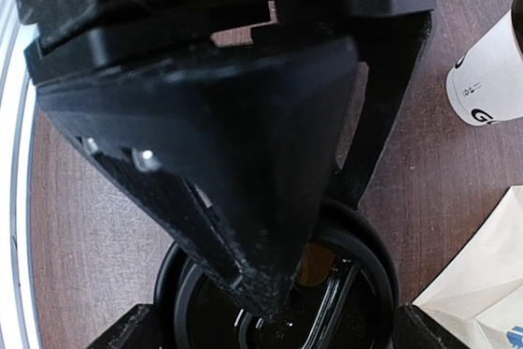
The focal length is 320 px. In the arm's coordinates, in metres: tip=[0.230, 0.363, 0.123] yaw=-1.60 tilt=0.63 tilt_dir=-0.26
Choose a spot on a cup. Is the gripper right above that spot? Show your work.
Cup: pixel (492, 87)
Spot straight below the gripper: (279, 329)
Gap right in the image ≈ 0.171 m
Gap up in the image ≈ 0.121 m
Image right, in the arm's axes = (cos(yaw), sin(yaw)) = (cos(-1.60), sin(-1.60)) = (-0.029, -1.000)
Image up, in the arm's axes = (-sin(yaw), cos(yaw)) = (1.000, -0.029)
Move = gap right × image right + gap up × image up = 0.171 × (-0.029, -1.000) + 0.121 × (1.000, -0.029) = (0.116, -0.175) m
Target = tip + move = (0.230, 0.363) + (0.116, -0.175) = (0.346, 0.188) m
Distance to move = √(0.116² + (-0.175)²) = 0.210 m
Lined up (within 0.02 m)? 0.210 ≥ 0.02, so no
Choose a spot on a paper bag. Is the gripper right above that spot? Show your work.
Paper bag: pixel (501, 297)
Spot straight below the gripper: (279, 329)
Gap right in the image ≈ 0.155 m
Gap up in the image ≈ -0.024 m (measured parallel to the ground, though from here the point appears above the landing spot)
Image right, in the arm's axes = (cos(yaw), sin(yaw)) = (cos(-1.60), sin(-1.60)) = (-0.029, -1.000)
Image up, in the arm's axes = (-sin(yaw), cos(yaw)) = (1.000, -0.029)
Move = gap right × image right + gap up × image up = 0.155 × (-0.029, -1.000) + (-0.024) × (1.000, -0.029) = (-0.028, -0.154) m
Target = tip + move = (0.230, 0.363) + (-0.028, -0.154) = (0.202, 0.209) m
Distance to move = √((-0.028)² + (-0.154)²) = 0.157 m
Lined up (within 0.02 m)? 0.157 ≥ 0.02, so no
